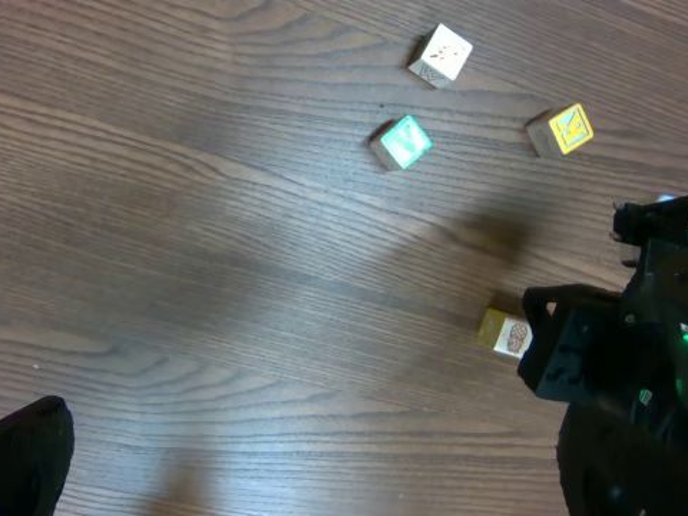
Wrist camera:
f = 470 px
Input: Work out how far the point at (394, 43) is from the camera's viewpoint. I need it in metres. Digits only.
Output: 0.365
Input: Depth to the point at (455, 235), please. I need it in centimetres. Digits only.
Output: 39.7
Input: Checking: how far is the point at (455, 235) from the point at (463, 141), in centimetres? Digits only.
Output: 7.7
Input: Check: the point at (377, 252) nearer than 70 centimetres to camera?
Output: yes
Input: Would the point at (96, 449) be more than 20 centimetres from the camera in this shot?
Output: yes
